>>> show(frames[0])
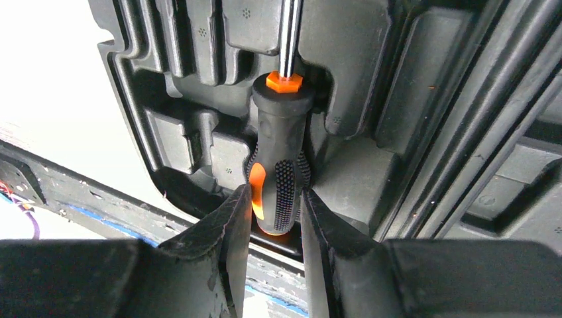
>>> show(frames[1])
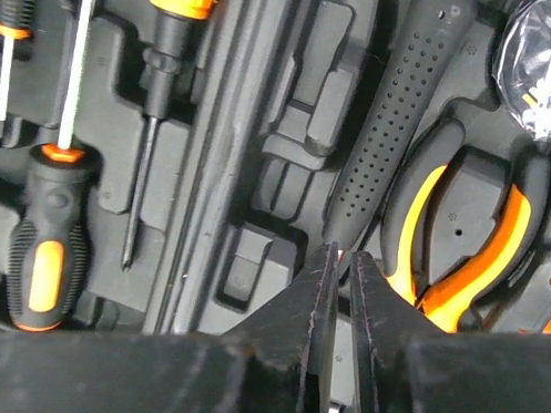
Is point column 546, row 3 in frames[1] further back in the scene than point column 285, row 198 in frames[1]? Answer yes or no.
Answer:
no
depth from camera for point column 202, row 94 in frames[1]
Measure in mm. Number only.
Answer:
188
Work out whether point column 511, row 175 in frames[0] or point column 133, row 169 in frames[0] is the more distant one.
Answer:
point column 133, row 169 in frames[0]
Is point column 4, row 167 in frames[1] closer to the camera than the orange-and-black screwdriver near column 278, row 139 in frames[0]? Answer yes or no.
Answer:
no
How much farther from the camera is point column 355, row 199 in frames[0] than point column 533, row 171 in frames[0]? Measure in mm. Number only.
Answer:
37
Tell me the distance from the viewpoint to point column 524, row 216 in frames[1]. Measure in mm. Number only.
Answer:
173
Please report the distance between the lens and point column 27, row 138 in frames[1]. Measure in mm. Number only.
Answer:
234
